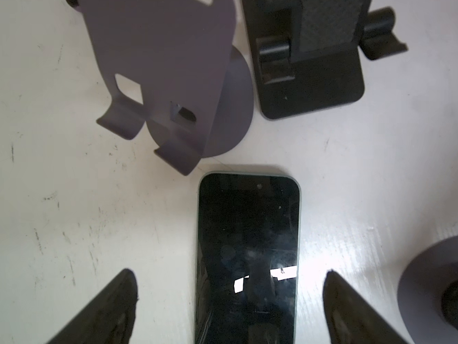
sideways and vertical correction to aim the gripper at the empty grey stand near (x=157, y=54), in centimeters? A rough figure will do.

left 3 centimetres; up 8 centimetres

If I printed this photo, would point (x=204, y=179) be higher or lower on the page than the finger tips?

higher

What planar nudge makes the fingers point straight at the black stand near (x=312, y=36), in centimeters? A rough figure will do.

right 4 centimetres; up 8 centimetres

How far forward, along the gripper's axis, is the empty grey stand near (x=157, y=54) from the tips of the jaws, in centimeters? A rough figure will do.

3 centimetres

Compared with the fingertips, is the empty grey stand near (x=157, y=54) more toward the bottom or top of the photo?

top

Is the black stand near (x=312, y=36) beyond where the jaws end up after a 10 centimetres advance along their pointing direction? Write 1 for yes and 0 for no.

0

